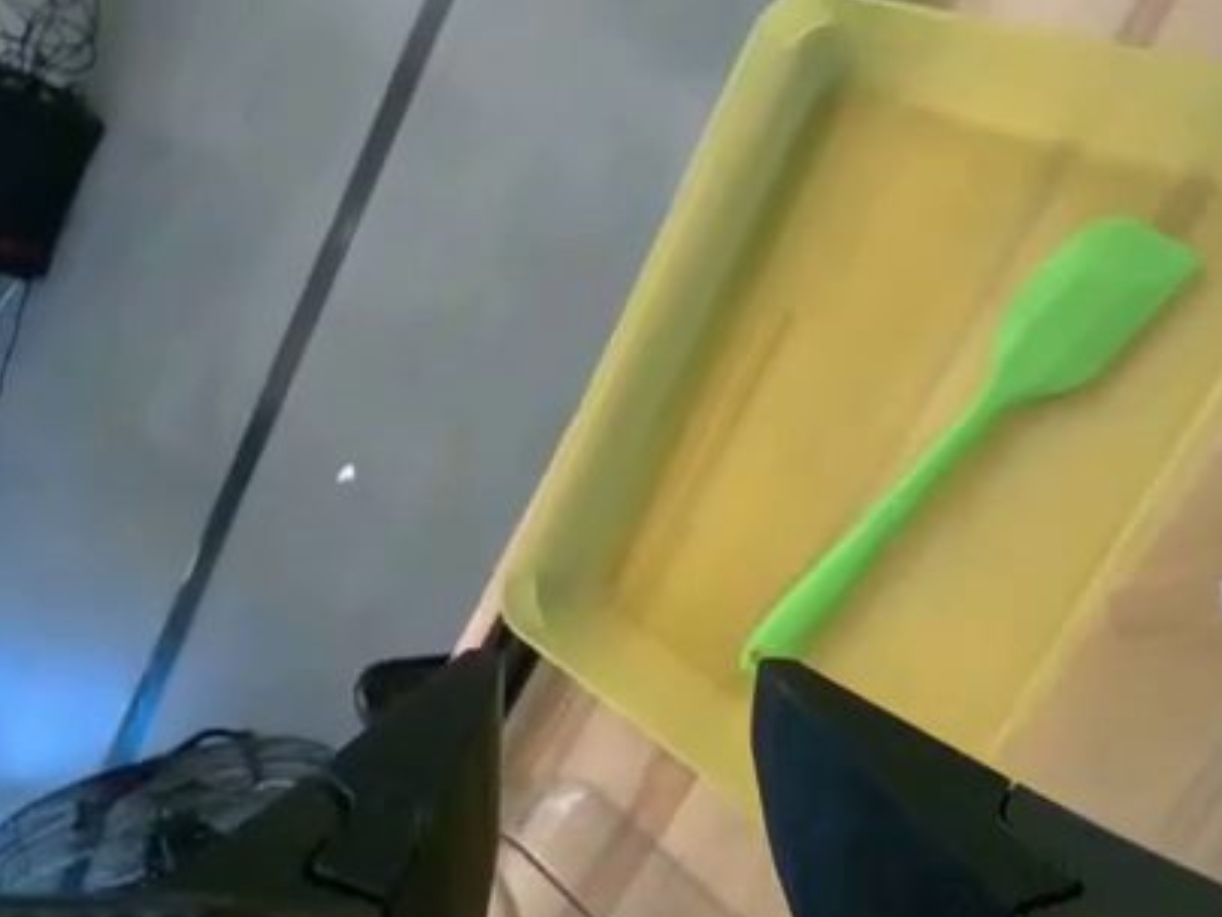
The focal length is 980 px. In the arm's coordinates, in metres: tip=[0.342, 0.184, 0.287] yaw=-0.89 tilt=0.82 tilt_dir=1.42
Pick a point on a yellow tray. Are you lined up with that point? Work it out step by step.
Yellow tray: at (930, 137)
Spot straight below the gripper: (1051, 745)
Gap right in the image ≈ -0.012 m
Gap up in the image ≈ 0.223 m
Image right, in the arm's axes = (cos(yaw), sin(yaw)) = (cos(-0.89), sin(-0.89)) = (0.629, -0.777)
Image up, in the arm's axes = (-sin(yaw), cos(yaw)) = (0.777, 0.629)
Move = gap right × image right + gap up × image up = -0.012 × (0.629, -0.777) + 0.223 × (0.777, 0.629) = (0.166, 0.150) m
Goal = tip + move = (0.342, 0.184) + (0.166, 0.150) = (0.508, 0.334) m
Distance to move = √(0.166² + 0.150²) = 0.224 m
Lined up (within 0.02 m)? 0.224 ≥ 0.02, so no
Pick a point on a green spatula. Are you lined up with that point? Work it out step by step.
Green spatula: at (1117, 273)
Spot straight below the gripper: (1051, 745)
Gap right in the image ≈ 0.041 m
Gap up in the image ≈ 0.151 m
Image right, in the arm's axes = (cos(yaw), sin(yaw)) = (cos(-0.89), sin(-0.89)) = (0.629, -0.777)
Image up, in the arm's axes = (-sin(yaw), cos(yaw)) = (0.777, 0.629)
Move = gap right × image right + gap up × image up = 0.041 × (0.629, -0.777) + 0.151 × (0.777, 0.629) = (0.143, 0.063) m
Goal = tip + move = (0.342, 0.184) + (0.143, 0.063) = (0.485, 0.247) m
Distance to move = √(0.143² + 0.063²) = 0.156 m
Lined up (within 0.02 m)? 0.156 ≥ 0.02, so no
